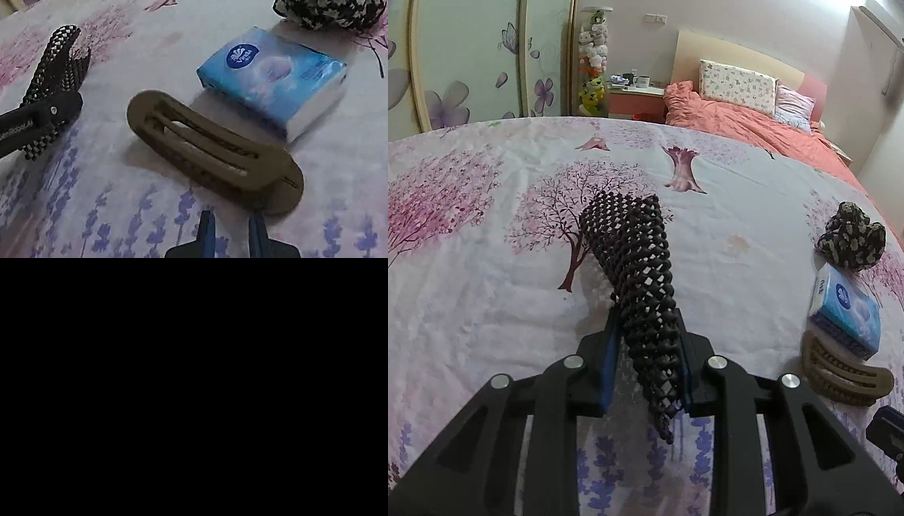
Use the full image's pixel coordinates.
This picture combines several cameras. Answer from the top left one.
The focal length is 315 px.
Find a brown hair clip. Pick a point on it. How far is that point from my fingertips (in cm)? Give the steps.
Where the fingertips would meet: at (236, 230), depth ≈ 12.9 cm
Brown hair clip: at (214, 147), depth ≈ 15.5 cm
Ahead = object depth - fingertip depth = 15.5 - 12.9 = 2.6 cm
Right of the fingertips ≈ -1.1 cm
Down from the fingertips ≈ -3.5 cm
Distance = sqrt(ahead^2 + right^2 + down^2) = sqrt(2.6^2 + (-1.1)^2 + (-3.5)^2) = 4.5 cm
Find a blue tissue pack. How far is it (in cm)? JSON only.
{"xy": [275, 76], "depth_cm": 16.4}
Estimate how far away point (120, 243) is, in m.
0.150
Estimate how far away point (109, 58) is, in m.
0.256
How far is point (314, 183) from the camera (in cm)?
14.3
